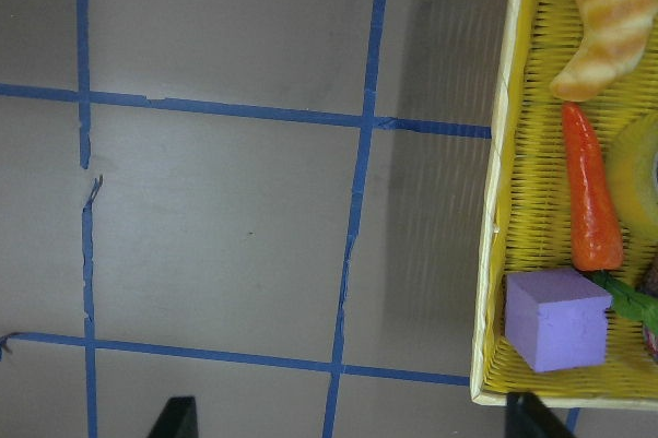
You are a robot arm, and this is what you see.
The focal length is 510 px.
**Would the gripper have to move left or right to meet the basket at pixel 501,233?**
right

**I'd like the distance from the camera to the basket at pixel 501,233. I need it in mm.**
407 millimeters

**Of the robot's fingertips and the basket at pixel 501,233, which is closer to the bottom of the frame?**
the robot's fingertips

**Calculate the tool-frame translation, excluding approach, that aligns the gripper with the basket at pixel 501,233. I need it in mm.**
141 millimeters right, 26 millimeters up

